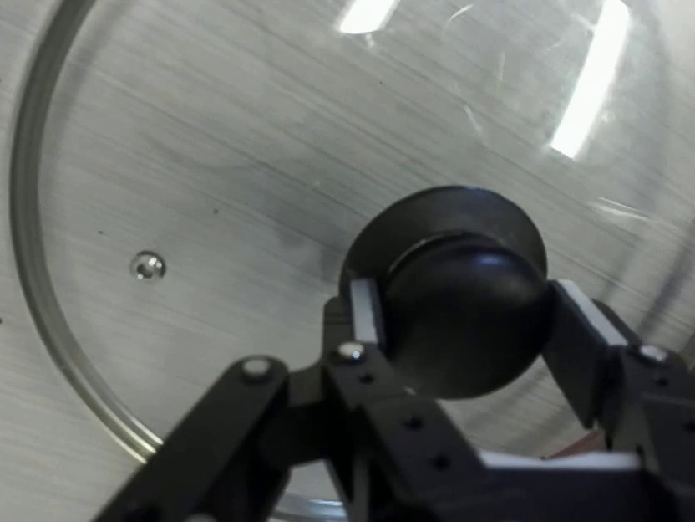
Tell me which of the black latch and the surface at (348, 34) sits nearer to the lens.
no black latch visible
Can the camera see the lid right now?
yep
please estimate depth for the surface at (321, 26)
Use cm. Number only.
19.0
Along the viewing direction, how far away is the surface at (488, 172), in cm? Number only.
21.9
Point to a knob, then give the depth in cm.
(468, 335), 15.7 centimeters
